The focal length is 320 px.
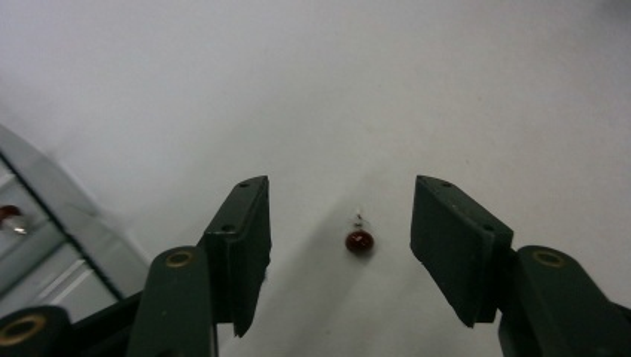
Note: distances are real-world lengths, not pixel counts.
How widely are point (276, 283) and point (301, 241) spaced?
0.020 m

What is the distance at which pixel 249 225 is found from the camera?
0.073m

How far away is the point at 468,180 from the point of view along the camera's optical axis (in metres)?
0.149

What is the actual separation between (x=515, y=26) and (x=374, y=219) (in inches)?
6.05

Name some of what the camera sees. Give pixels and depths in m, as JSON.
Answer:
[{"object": "box", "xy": [45, 238], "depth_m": 0.142}]

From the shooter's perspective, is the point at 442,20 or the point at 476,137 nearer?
the point at 476,137

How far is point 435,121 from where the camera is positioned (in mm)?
164

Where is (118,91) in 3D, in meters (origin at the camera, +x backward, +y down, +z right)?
(-0.182, -0.049, -0.112)

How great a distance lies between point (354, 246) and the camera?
0.434 feet

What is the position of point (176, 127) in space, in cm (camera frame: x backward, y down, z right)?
(-16.9, -2.7, -7.3)

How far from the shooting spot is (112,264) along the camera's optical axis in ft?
0.449

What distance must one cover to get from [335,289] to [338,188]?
0.045 m

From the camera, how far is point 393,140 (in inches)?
6.30

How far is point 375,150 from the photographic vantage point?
0.518ft

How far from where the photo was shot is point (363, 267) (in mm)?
134

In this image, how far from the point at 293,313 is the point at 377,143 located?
87 millimetres

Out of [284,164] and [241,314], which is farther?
[284,164]

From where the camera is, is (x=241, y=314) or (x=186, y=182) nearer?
(x=241, y=314)
